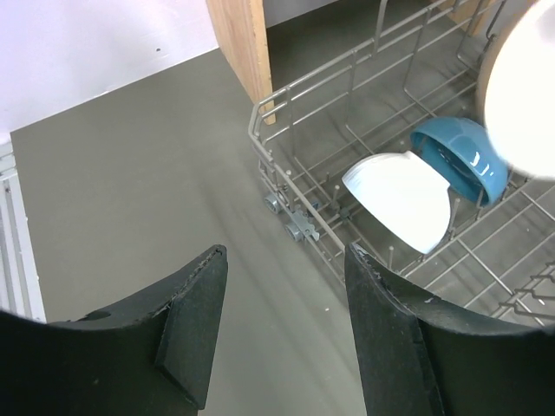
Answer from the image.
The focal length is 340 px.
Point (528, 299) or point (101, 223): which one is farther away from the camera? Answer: Point (101, 223) is more distant.
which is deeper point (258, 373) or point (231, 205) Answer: Point (231, 205) sits farther back.
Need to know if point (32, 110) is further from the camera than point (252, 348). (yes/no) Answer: yes
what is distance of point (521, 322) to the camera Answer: I'd say 382 millimeters.
